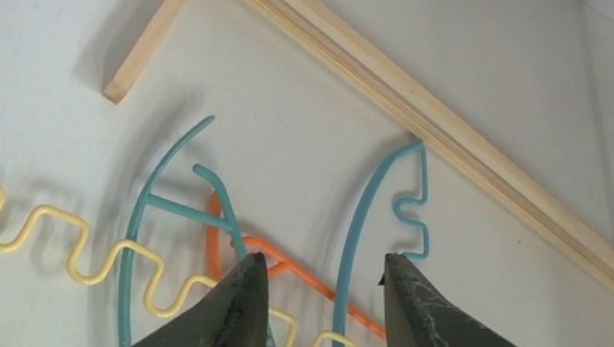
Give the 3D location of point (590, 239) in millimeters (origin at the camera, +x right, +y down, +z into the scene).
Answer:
(291, 68, 599)

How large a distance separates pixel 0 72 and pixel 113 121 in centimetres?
6.9

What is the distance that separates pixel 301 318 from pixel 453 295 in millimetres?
162

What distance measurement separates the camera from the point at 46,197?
1.170 feet

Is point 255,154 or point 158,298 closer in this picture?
point 158,298

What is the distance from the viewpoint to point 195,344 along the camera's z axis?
0.089 metres

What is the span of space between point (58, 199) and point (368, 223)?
0.237m

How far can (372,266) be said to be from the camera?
48.0 cm

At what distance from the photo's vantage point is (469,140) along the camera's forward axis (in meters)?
0.526

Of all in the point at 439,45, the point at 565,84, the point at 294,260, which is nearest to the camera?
the point at 294,260

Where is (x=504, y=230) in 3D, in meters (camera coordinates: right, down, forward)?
(0.195, 0.056, 0.584)

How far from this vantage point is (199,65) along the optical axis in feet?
1.435

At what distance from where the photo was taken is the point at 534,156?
0.643 m

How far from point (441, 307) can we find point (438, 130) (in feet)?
1.463

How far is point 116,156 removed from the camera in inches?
15.20

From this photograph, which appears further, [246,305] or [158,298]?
[158,298]

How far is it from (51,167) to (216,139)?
0.113m

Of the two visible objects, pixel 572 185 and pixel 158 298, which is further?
pixel 572 185

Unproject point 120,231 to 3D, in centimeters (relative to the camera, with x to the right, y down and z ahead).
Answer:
(-11.5, 3.6, 37.6)

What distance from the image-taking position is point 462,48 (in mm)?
616

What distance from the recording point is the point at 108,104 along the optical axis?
0.392 metres

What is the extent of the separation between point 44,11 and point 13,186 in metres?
0.114

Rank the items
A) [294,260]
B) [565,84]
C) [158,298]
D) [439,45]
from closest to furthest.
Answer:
1. [158,298]
2. [294,260]
3. [439,45]
4. [565,84]
